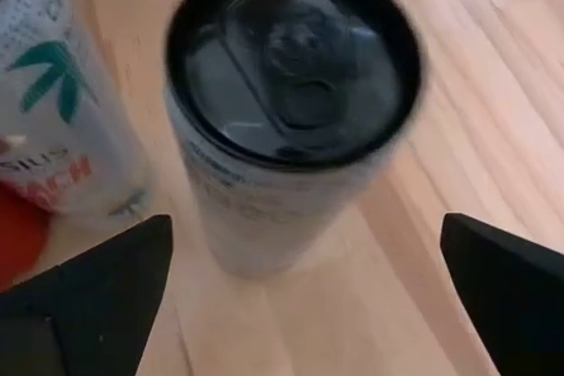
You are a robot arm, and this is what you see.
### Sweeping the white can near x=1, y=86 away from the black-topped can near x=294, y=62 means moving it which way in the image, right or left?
left

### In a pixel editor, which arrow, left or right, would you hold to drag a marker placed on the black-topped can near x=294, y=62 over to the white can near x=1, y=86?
left

